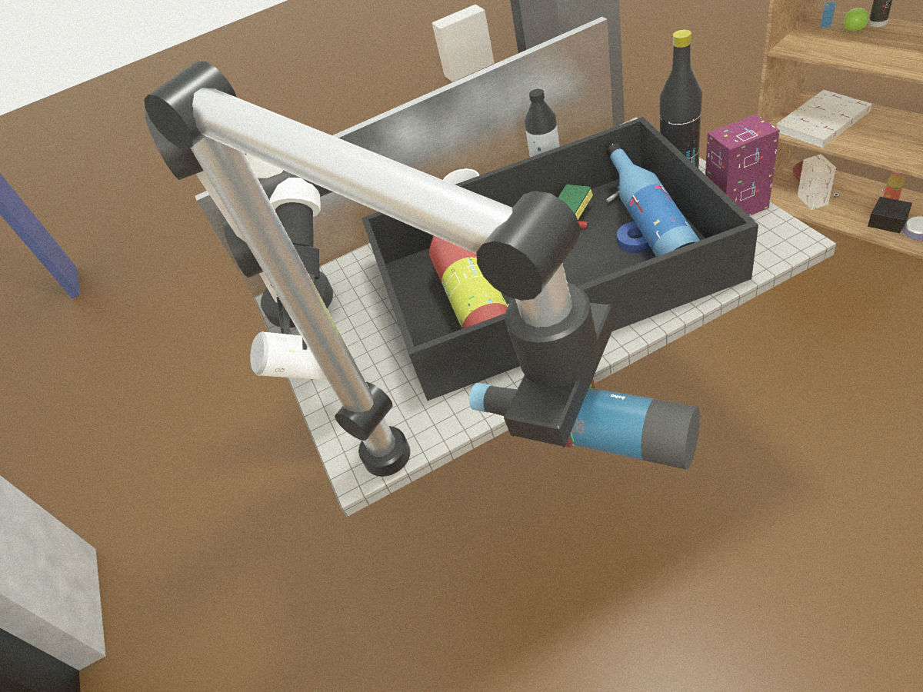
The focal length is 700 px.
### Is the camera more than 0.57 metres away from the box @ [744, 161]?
yes

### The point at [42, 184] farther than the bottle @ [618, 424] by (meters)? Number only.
3.14

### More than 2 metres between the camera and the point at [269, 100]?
yes

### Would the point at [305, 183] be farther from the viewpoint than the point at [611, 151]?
no

